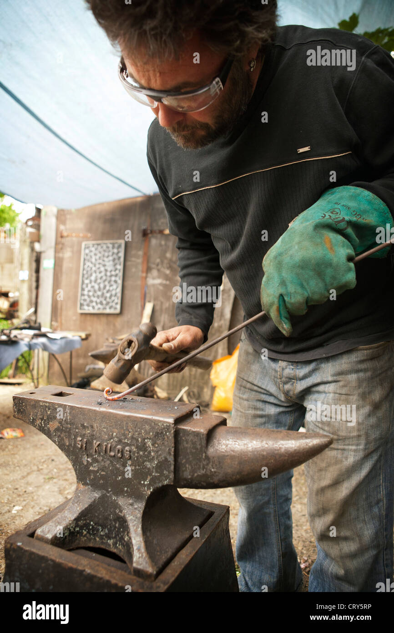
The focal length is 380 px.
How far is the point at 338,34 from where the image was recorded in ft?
3.83

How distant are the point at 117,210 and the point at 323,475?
5.26m

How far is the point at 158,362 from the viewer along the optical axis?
138 centimetres

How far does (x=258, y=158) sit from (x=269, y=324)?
56 cm

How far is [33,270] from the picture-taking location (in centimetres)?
646

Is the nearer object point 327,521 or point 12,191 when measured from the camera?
point 327,521

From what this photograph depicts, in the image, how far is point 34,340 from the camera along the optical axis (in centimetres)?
443

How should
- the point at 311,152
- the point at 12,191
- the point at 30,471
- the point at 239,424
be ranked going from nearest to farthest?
1. the point at 311,152
2. the point at 239,424
3. the point at 30,471
4. the point at 12,191

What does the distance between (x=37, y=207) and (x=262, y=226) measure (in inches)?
243

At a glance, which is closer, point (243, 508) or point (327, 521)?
point (327, 521)

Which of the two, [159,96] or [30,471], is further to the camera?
[30,471]

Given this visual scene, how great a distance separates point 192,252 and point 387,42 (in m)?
2.21

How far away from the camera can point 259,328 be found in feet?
4.66

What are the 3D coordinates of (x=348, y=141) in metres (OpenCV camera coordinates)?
(0.45, -0.52, 1.12)

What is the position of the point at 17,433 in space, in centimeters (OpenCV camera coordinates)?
(-183, 120, 385)

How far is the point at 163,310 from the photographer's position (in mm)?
5414

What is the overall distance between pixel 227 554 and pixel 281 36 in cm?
167

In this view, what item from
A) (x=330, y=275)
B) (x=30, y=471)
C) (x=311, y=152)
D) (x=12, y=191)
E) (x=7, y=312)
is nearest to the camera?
(x=330, y=275)

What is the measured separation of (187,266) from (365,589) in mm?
1347

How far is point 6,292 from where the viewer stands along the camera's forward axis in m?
9.96

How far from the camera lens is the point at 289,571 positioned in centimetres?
151

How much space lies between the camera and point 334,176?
3.77 ft

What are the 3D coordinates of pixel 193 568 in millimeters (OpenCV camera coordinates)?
(-10, 633, 948)
